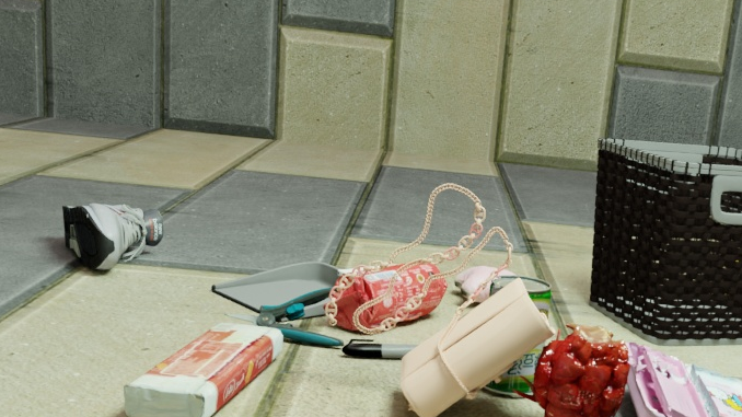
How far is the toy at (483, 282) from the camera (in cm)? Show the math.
Opposite edges: (470, 302), (512, 272)
Actual size across the view ≈ 7.5 cm
Size in the image = sqrt((512 - 470)^2 + (302 - 272)^2) = 52 px
Focal length ≈ 1000 px
Distance = focal length * actual size / size in the image = 1000 * 7.5 / 52 = 144.2 cm
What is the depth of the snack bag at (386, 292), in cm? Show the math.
Opposite edges: (326, 303), (445, 291)
Actual size across the view ≈ 15.4 cm
Size in the image = sqrt((445 - 326)^2 + (303 - 291)^2) = 120 px
Distance = focal length * actual size / size in the image = 1000 * 15.4 / 120 = 128.3 cm
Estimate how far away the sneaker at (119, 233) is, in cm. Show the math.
Opposite edges: (64, 237), (162, 237)
Actual size across the view ≈ 14.3 cm
Size in the image = 162 - 64 = 98 px
Distance = focal length * actual size / size in the image = 1000 * 14.3 / 98 = 145.9 cm
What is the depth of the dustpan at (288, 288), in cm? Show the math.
Opposite edges: (210, 289), (349, 272)
Actual size across the view ≈ 19.2 cm
Size in the image = sqrt((349 - 210)^2 + (289 - 272)^2) = 140 px
Distance = focal length * actual size / size in the image = 1000 * 19.2 / 140 = 137.1 cm
